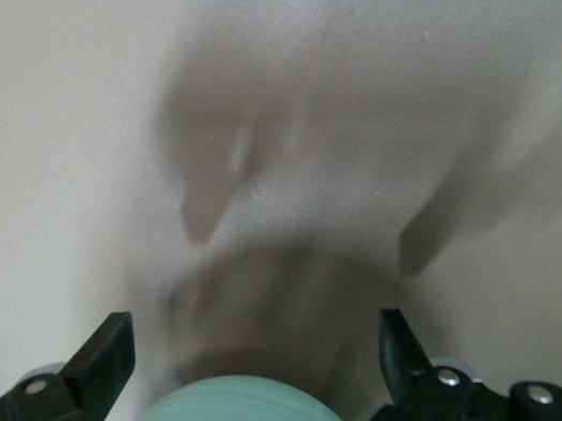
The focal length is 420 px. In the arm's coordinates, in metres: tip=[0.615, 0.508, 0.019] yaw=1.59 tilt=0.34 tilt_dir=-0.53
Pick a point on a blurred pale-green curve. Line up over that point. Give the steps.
Blurred pale-green curve: at (229, 402)
Where the gripper would land: (268, 284)
Error right in the picture ≈ -0.010 m
Error up in the picture ≈ -0.033 m
Picture right, in the arm's axes = (cos(yaw), sin(yaw)) = (cos(1.59), sin(1.59)) = (-0.019, 1.000)
Picture up, in the arm's axes = (-sin(yaw), cos(yaw)) = (-1.000, -0.019)
Move = error right · picture right + error up · picture up = -0.010 · (-0.019, 1.000) + (-0.033) · (-1.000, -0.019) = (0.033, -0.009) m
Target = tip + move = (0.615, 0.508) + (0.033, -0.009) = (0.648, 0.499) m
Distance to move = √(0.033² + (-0.009)²) = 0.034 m
Lined up to begin with (within 0.02 m)? 0.034 ≥ 0.02, so no
